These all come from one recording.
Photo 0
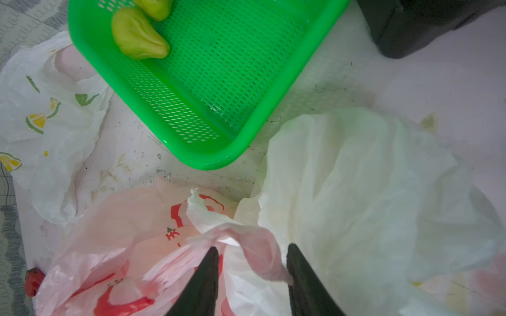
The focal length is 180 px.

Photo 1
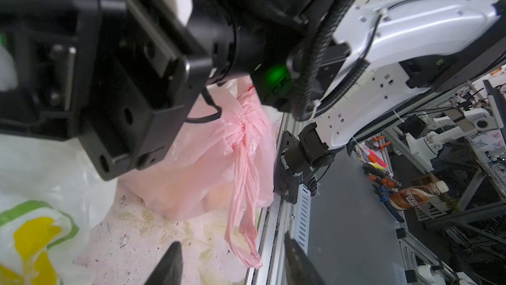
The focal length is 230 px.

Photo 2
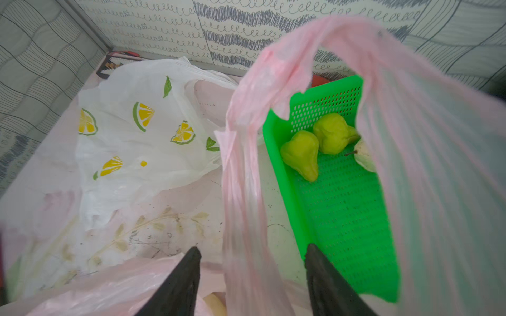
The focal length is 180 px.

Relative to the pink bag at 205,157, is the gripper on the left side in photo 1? No
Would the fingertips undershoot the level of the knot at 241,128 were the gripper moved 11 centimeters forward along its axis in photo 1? Yes
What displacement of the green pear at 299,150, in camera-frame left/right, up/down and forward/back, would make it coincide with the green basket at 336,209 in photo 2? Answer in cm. Right 7.3 centimeters; down 10.3 centimeters; forward 1.5 centimeters
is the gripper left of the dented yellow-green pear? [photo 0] No
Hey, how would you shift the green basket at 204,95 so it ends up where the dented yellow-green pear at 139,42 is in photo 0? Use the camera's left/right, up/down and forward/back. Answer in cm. Left 10.6 centimeters; up 8.1 centimeters; back 0.8 centimeters
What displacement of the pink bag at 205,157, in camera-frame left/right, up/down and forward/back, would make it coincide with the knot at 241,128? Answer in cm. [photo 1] Right 4.4 centimeters; up 3.3 centimeters; forward 0.0 centimeters
